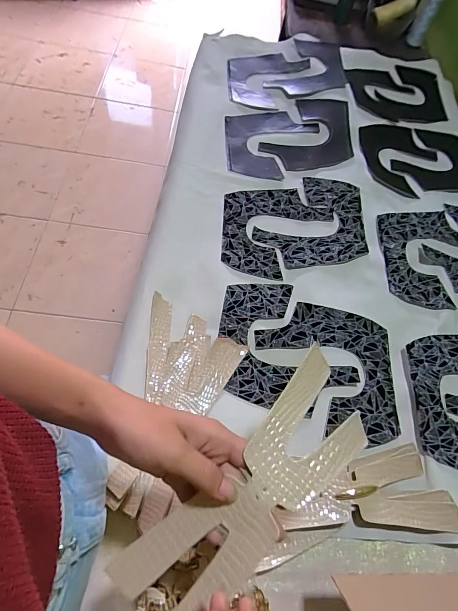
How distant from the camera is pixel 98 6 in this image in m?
2.092

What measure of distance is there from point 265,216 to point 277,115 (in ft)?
0.850

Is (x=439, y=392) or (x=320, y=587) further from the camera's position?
(x=439, y=392)

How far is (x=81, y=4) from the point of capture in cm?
213.5

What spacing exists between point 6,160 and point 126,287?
2.734 ft

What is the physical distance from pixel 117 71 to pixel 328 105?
67.51 inches

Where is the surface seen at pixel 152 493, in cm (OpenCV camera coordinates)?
(-8.3, 20.3, 39.0)

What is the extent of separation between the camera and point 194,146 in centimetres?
66.9

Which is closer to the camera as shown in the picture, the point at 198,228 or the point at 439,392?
the point at 439,392

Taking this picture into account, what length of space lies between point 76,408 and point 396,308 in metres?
0.449

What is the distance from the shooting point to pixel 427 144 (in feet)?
2.340

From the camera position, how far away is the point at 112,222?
144.3 cm

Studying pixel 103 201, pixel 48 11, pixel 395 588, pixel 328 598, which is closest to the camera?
pixel 395 588

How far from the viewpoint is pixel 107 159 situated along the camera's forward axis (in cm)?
160.4

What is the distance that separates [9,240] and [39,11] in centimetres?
163.2

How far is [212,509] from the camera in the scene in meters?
0.256

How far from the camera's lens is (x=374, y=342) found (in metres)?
0.493

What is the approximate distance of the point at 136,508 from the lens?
0.379 m

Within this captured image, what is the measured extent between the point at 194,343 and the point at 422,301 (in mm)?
342

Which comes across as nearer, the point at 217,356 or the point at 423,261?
the point at 217,356

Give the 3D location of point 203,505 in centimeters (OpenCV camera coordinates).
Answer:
(-1.8, 14.4, 25.8)

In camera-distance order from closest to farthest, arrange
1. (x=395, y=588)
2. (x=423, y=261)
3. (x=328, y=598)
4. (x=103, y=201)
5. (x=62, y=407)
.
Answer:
(x=62, y=407), (x=395, y=588), (x=328, y=598), (x=423, y=261), (x=103, y=201)

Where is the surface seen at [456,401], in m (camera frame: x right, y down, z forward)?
(0.301, 0.127, 0.475)
